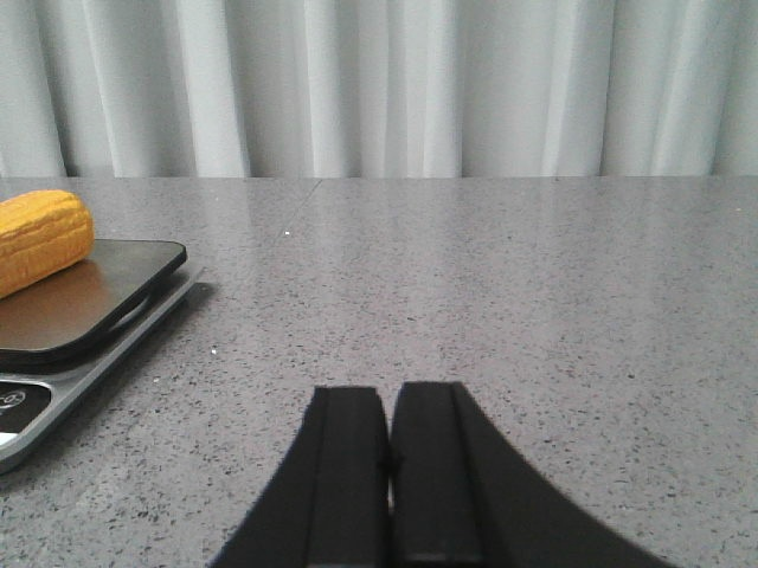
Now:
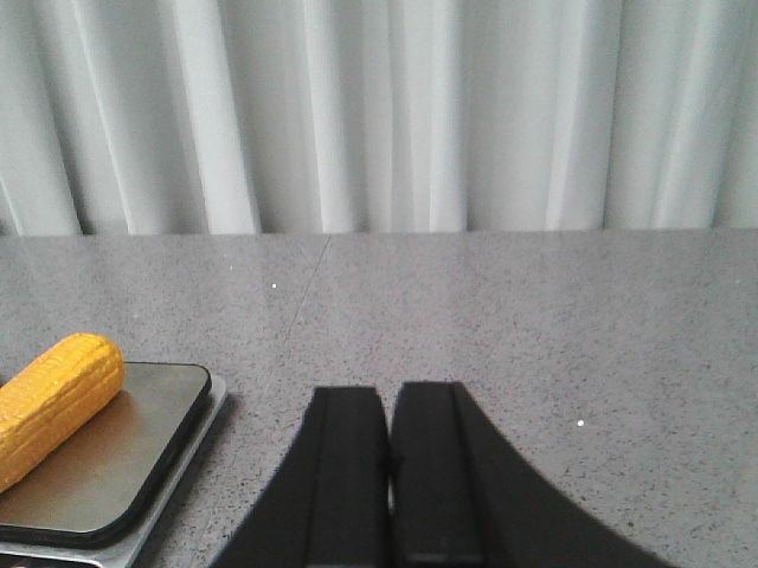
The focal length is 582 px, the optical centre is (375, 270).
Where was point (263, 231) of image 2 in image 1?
[252, 175]
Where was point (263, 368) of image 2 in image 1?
[244, 266]
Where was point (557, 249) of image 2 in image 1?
[553, 189]
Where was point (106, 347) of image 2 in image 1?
[75, 201]
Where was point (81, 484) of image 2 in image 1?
[35, 318]
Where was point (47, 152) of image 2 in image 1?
[36, 89]
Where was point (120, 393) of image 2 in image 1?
[85, 261]
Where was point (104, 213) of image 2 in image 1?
[91, 157]
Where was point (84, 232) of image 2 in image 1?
[69, 175]
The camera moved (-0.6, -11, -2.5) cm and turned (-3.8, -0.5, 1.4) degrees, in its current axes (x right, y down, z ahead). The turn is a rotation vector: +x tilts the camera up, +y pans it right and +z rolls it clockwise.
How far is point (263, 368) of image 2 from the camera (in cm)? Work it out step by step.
Match in image 1: (244, 266)
Lens distortion: small
With the camera's turn undone = (244, 266) rotated by (3.8, 0.5, -1.4) degrees = (248, 231)
Shift in y = 231 - 368 = -137 px
Pixels from centre = 231 - 270 = -39 px
Depth = (focal length * move down - pixels from centre * move ahead) / shift = (582 * (-11) - (-39) * (-2.5)) / (-137) = (-6402 - 97.5) / (-137) = -6499.5 / (-137) = 47.4 cm
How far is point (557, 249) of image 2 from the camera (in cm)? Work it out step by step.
Match in image 1: (553, 189)
Lens distortion: small
With the camera's turn undone = (553, 189) rotated by (3.8, 0.5, -1.4) degrees = (558, 144)
Shift in y = 144 - 249 = -105 px
Pixels from centre = 144 - 270 = -126 px
Depth = (focal length * move down - pixels from centre * move ahead) / shift = (582 * (-11) - (-126) * (-2.5)) / (-105) = (-6402 - 315) / (-105) = -6717 / (-105) = 64.0 cm
